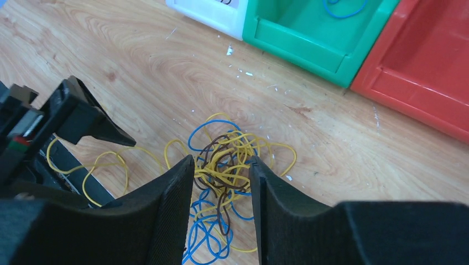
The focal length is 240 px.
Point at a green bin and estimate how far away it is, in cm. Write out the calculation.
Position in the image: (280, 36)
Edges: (249, 43), (373, 43)
Apparent size = 373 - 249 = 124 px
Physical size ≈ 11.7 cm
Depth = focal length × physical size / apparent size = 240 × 11.7 / 124 = 22.6 cm
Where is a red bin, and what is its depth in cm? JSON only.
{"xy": [412, 70], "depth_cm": 22.7}
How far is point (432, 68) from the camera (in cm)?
22.3
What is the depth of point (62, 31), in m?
0.390
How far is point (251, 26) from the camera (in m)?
0.241
